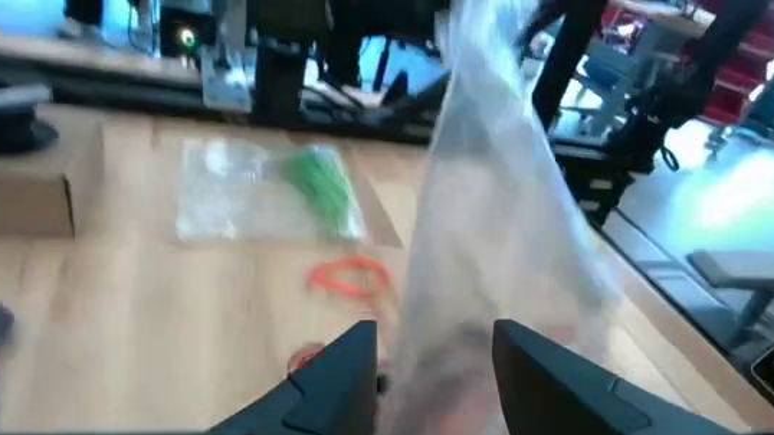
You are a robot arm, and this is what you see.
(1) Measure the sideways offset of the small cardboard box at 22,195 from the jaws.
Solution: Relative to the jaws, the side-to-side position of the small cardboard box at 22,195 is 25.4 centimetres left.
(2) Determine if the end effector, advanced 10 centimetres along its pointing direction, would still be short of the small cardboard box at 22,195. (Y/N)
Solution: Y
